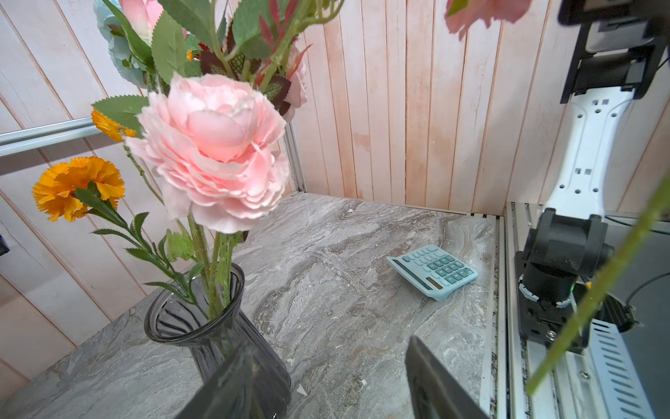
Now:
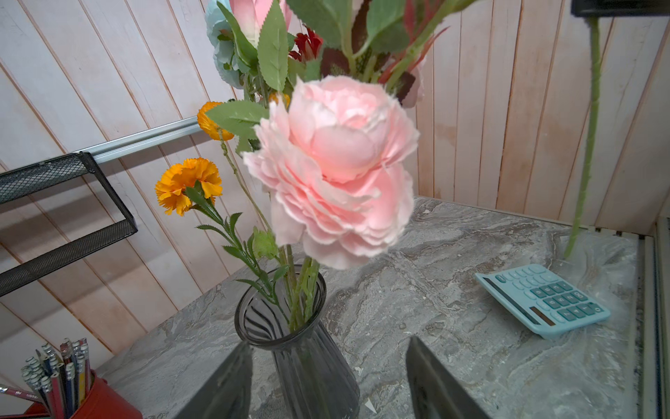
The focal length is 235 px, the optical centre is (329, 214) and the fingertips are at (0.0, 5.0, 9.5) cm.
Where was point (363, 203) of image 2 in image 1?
[239, 174]
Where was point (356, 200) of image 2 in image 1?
[231, 171]
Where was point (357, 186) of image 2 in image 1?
[236, 163]
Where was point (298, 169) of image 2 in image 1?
[176, 146]
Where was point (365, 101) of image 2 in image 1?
[238, 95]
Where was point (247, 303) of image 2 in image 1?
[161, 307]
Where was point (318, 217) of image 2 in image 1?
[200, 187]
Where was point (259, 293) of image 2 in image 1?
[174, 295]
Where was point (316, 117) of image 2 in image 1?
[188, 103]
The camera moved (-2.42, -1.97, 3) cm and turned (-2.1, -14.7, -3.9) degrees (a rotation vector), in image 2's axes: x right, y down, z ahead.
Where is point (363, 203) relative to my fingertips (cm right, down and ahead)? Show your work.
Same point in image 1: (239, 174)
Lens distortion: small
Corrected for the turn = (239, 174) rotated by (2.1, 14.7, 3.9) degrees = (306, 164)
Parallax in x = 306 - 363 = -57 px
Pixels from centre = 306 - 329 = -23 px
Depth = (focal length * move right - pixels from centre * move ahead) / parallax = (235 * (-2.42) - (-23) * 3) / (-57) = (-568.7 - (-69)) / (-57) = -499.7 / (-57) = 8.8 cm
Right of the camera = (x - centre x) * depth / focal length = (363 - 329) * 8.8 / 235 = 1.3 cm
Down from the camera = (y - centre y) * depth / focal length = (203 - 214) * 8.8 / 235 = -0.4 cm
From the fingertips = (right, down, depth) - fingertips = (1.3, -0.4, 8.8) - (0.0, 5.0, 9.5) = (1.3, -5.4, -0.7) cm
Would the fingertips close on that exact spot? no
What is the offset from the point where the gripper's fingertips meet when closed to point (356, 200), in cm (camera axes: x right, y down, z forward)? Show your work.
Same point in image 1: (231, 171)
Lens distortion: small
Corrected for the turn = (231, 171) rotated by (2.1, 14.7, 3.9) degrees = (299, 161)
Parallax in x = 299 - 356 = -57 px
Pixels from centre = 299 - 329 = -30 px
Depth = (focal length * move right - pixels from centre * move ahead) / parallax = (235 * (-2.42) - (-30) * 3) / (-57) = (-568.7 - (-90)) / (-57) = -478.7 / (-57) = 8.4 cm
Right of the camera = (x - centre x) * depth / focal length = (356 - 329) * 8.4 / 235 = 1.0 cm
Down from the camera = (y - centre y) * depth / focal length = (200 - 214) * 8.4 / 235 = -0.5 cm
From the fingertips = (right, down, depth) - fingertips = (1.0, -0.5, 8.4) - (0.0, 5.0, 9.5) = (1.0, -5.5, -1.1) cm
Would the fingertips close on that exact spot? no
